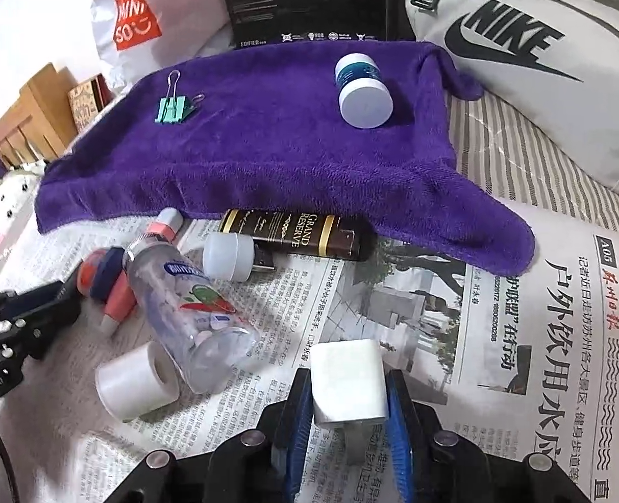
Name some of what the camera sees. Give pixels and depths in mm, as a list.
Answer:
- white block (348,386): 96 mm

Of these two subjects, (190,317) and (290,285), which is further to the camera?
(290,285)

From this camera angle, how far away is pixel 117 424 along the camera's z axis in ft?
0.39

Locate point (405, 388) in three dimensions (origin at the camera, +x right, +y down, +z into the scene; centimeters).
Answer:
(3.1, 4.5, 9.3)

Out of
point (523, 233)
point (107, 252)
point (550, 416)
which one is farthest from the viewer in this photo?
point (107, 252)

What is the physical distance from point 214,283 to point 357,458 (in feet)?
0.36

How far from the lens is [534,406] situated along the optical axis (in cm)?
9.6

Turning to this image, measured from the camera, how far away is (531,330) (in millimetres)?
115

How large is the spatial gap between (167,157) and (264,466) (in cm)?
24.4

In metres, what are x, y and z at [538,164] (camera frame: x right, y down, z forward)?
(0.165, -0.072, 0.182)

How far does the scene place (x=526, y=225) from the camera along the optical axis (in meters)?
0.12

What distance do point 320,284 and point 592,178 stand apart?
233 millimetres

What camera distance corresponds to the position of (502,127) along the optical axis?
21.0 centimetres

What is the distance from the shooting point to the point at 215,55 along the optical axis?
0.975 ft

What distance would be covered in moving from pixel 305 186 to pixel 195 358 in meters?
0.09

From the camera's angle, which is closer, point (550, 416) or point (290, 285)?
point (550, 416)

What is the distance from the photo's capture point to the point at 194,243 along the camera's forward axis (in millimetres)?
181

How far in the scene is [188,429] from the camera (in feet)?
0.38
